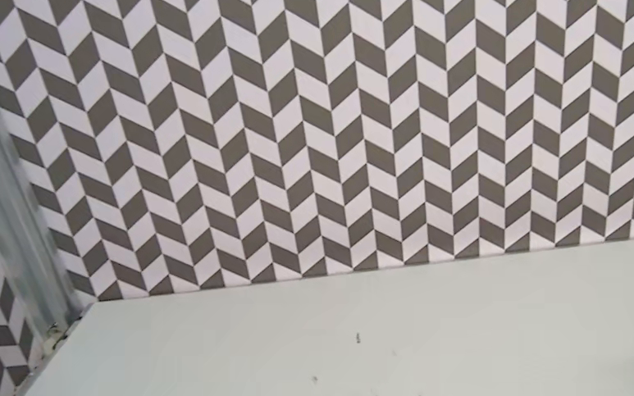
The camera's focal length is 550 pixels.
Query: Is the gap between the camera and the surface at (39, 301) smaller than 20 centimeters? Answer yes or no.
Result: no
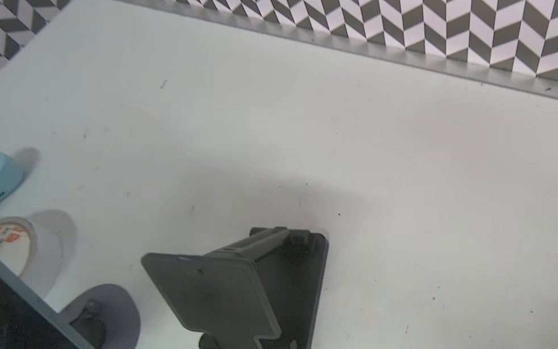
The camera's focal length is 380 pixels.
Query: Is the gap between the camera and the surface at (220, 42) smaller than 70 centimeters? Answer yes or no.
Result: yes
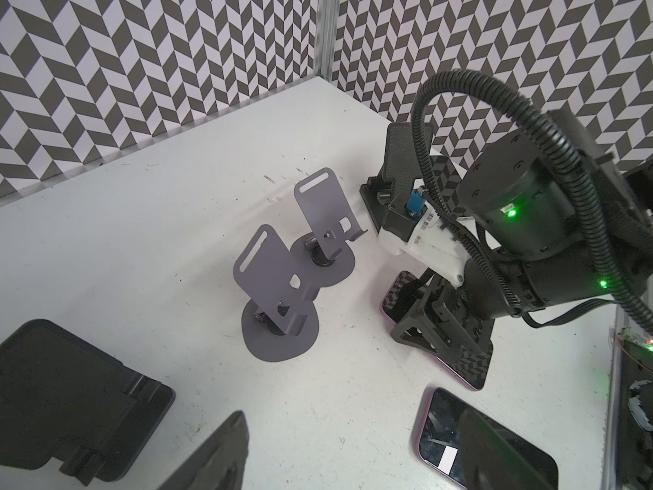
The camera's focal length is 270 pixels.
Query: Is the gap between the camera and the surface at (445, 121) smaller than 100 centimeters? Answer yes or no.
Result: yes
